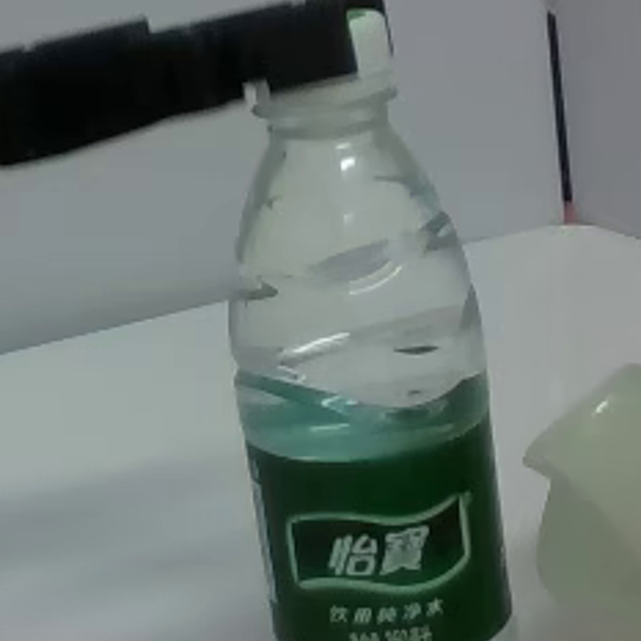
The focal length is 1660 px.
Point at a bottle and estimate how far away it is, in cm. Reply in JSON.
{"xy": [356, 320], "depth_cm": 37.8}
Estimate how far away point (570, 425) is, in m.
0.447
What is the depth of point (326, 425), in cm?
38.2
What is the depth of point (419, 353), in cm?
38.0
